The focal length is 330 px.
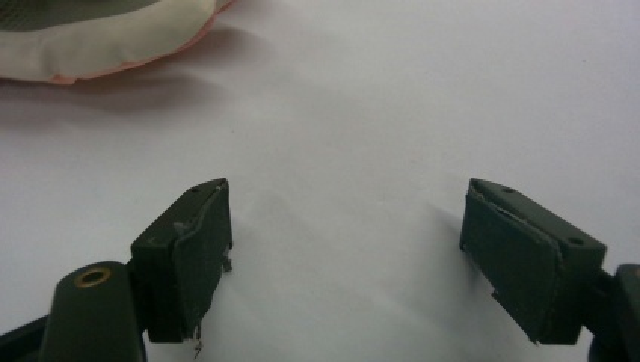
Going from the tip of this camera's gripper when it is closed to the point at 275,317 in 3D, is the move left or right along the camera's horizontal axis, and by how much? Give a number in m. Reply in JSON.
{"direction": "left", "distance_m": 0.022}

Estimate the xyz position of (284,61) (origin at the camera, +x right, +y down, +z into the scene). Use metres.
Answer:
(-0.016, -0.056, 0.152)

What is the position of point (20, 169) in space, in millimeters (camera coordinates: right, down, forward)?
(-111, -4, 121)

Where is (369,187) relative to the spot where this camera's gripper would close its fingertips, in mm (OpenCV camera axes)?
(9, -4, 9)

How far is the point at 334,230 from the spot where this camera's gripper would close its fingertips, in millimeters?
11

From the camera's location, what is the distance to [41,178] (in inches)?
4.72

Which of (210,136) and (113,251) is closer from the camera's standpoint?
(113,251)

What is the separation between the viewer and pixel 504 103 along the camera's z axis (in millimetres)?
140

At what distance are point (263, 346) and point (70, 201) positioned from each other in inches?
3.37

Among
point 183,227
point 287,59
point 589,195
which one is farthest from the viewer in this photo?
point 287,59

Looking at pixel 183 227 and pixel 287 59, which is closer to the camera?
pixel 183 227

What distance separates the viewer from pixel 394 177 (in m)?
0.123

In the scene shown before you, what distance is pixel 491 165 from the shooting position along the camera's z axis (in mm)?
127

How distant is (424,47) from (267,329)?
0.141m

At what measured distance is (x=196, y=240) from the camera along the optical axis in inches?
2.74

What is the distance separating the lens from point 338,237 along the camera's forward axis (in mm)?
112

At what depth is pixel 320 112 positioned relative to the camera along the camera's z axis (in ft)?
0.451

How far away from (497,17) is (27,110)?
224 millimetres

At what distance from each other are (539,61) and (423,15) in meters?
0.060

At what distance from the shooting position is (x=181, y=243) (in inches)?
2.49

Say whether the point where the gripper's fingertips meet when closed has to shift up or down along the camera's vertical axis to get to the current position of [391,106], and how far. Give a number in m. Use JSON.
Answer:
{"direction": "up", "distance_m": 0.038}

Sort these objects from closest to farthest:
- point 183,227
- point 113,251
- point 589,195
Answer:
point 183,227, point 113,251, point 589,195

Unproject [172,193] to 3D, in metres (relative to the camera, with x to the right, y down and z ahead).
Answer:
(-0.050, 0.005, 0.112)

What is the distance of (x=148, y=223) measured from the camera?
0.098 metres

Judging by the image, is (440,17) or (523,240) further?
(440,17)

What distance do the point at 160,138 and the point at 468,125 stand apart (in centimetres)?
12.5

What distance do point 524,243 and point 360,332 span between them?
54 millimetres
